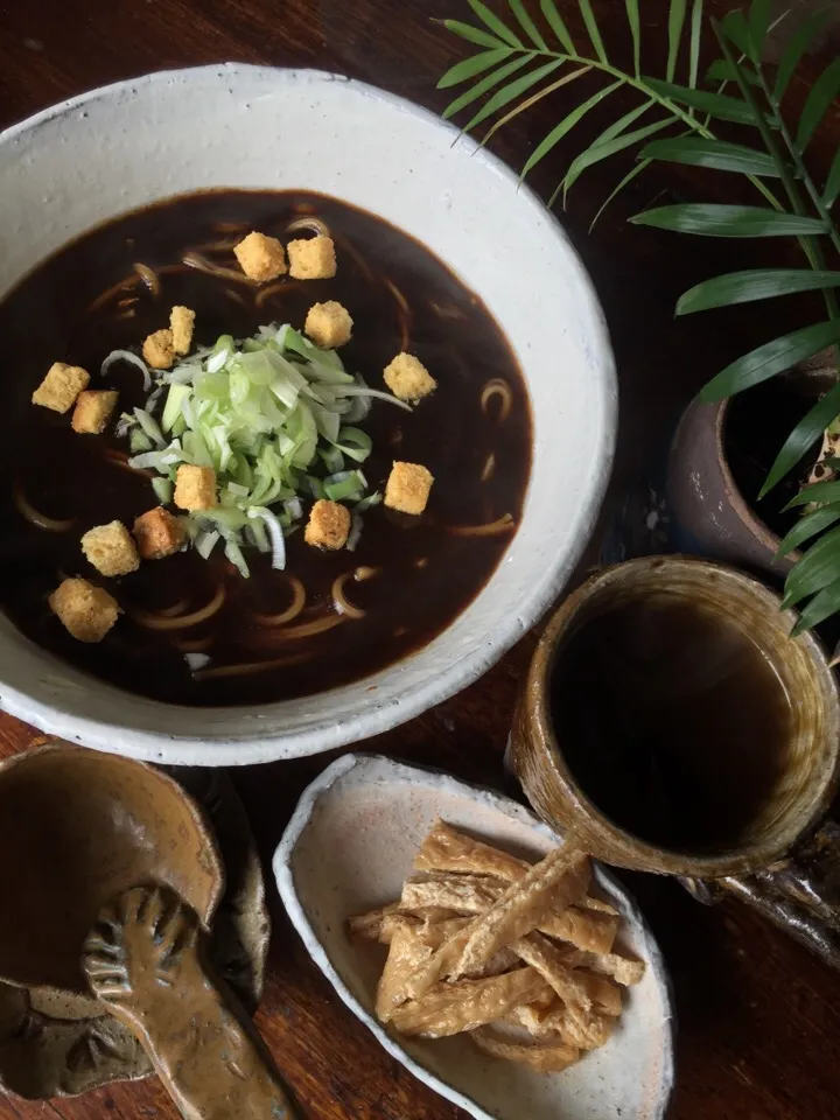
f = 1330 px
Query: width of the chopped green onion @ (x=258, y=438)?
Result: It measures about 8.2cm.
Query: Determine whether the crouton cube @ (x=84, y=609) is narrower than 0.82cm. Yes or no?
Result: No
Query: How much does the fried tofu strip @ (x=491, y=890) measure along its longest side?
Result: 7.6cm or so.
